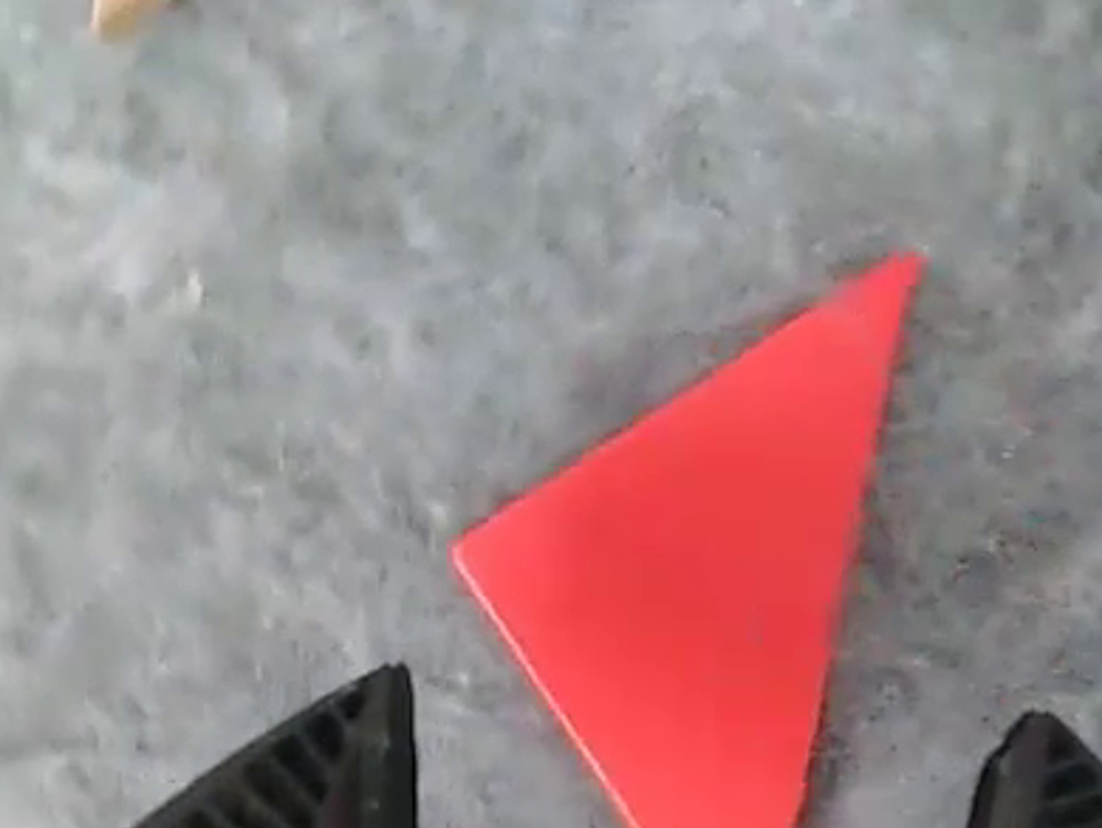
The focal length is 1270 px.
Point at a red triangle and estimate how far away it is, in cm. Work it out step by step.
Location: (665, 583)
Endpoints: (456, 546), (831, 627)
Apparent size = sqrt((831 - 456)^2 + (627 - 546)^2) = 384 px
Physical size ≈ 4.8 cm
Distance = focal length * physical size / apparent size = 1270 * 4.8 / 384 = 15.9 cm
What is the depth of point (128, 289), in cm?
16.5
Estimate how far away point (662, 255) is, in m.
0.163
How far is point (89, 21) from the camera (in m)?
0.164
